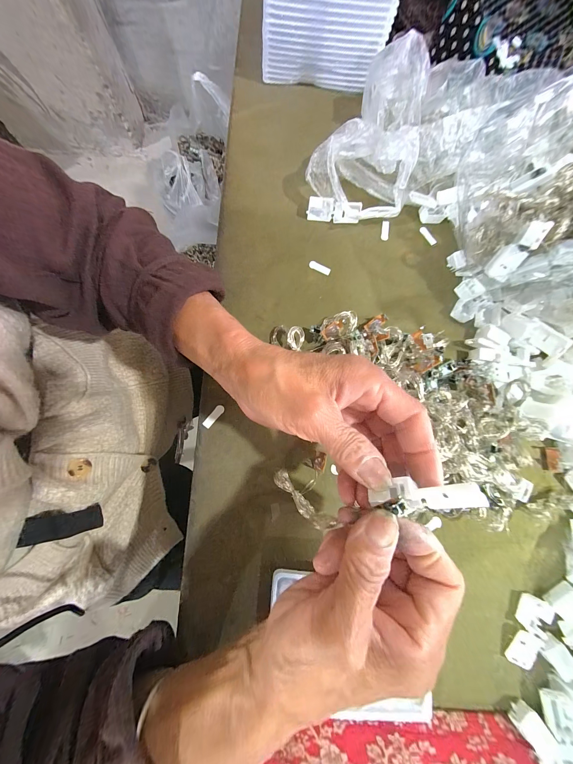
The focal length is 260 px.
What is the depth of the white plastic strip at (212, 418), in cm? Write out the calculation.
Opposite edges: (223, 406), (204, 427)
True size: about 2.6 cm
Size in the image = sqrt((223 - 204)^2 + (427 - 406)^2) = 28 px
Depth = focal length * true size / size in the image = 260 * 2.6 / 28 = 24.1 cm
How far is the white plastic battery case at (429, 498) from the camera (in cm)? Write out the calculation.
Opposite edges: (369, 501), (481, 489)
True size: about 6.0 cm
Size in the image = sqrt((481 - 369)^2 + (501 - 489)^2) = 113 px
Depth = focal length * true size / size in the image = 260 * 6.0 / 113 = 13.8 cm
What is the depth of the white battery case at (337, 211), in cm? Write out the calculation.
Opposite edges: (307, 207), (361, 213)
True size: about 5.7 cm
Size in the image = sqrt((361 - 307)^2 + (213 - 207)^2) = 54 px
Depth = focal length * true size / size in the image = 260 * 5.7 / 54 = 27.4 cm
